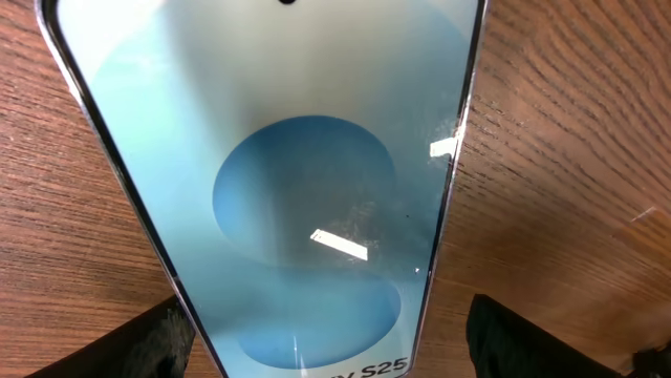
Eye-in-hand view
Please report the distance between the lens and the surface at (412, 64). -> 0.071 meters
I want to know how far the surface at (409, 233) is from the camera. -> 0.101 meters
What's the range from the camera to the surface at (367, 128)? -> 0.077 meters
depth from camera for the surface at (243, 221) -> 0.081 meters
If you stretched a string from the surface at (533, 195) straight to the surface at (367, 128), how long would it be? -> 0.067 meters
